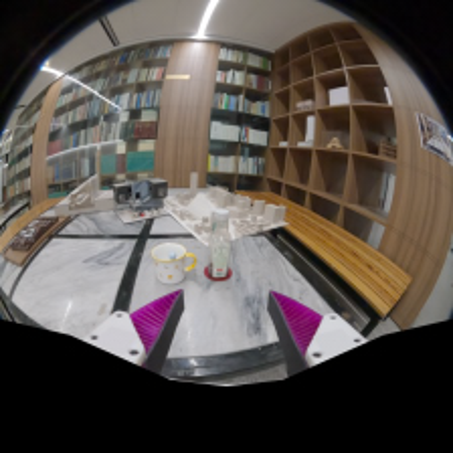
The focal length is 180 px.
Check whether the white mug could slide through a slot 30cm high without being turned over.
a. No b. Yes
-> b
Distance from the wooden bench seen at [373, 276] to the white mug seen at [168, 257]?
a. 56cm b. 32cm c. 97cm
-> c
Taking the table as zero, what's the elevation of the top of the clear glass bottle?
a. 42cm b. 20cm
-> b
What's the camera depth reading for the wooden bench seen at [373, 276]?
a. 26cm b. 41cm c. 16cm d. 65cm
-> d
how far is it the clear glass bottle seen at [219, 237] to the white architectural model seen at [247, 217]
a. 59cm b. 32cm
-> a
